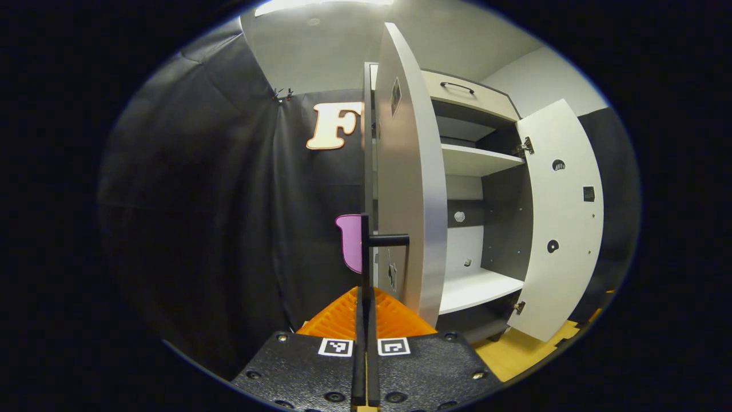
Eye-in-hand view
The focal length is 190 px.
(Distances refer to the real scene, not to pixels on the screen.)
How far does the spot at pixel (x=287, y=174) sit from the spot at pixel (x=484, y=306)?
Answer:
Roughly 110.5 centimeters.
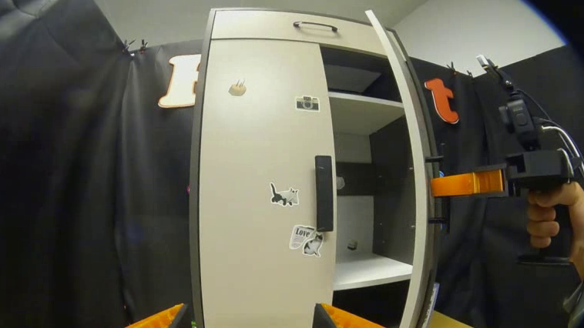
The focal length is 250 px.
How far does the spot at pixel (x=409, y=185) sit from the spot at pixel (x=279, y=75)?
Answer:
Roughly 42.8 centimeters.
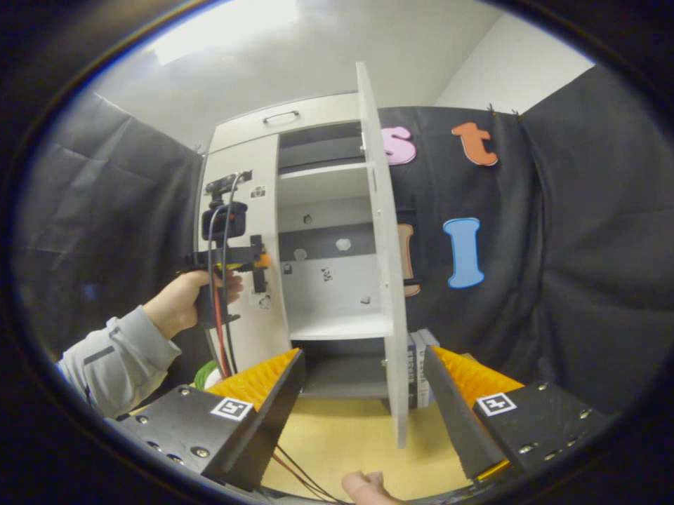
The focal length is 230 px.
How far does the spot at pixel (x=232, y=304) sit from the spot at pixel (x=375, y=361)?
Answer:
Roughly 53.7 centimeters.
